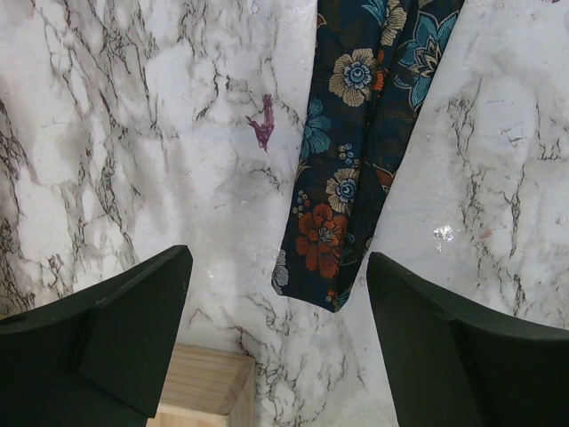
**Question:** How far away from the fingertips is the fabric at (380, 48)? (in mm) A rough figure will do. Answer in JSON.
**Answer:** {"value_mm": 108}

